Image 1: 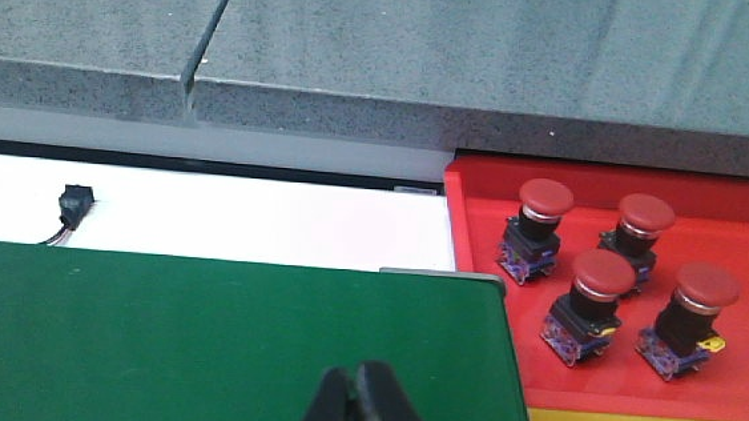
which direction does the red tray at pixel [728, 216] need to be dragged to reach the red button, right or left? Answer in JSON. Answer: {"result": "left"}
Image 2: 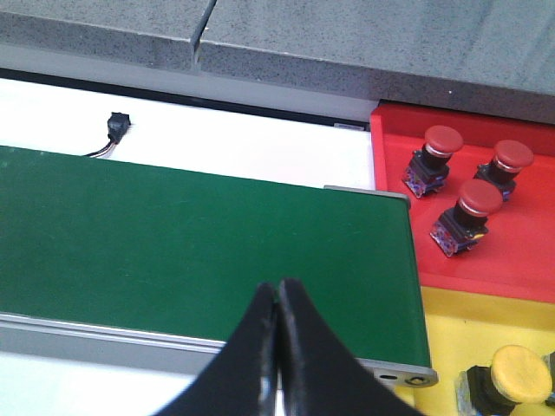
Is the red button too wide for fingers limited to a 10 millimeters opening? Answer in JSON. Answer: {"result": true}
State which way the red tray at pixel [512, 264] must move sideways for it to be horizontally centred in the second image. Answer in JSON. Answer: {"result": "left"}
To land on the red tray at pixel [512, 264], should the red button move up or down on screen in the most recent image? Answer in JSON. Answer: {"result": "down"}
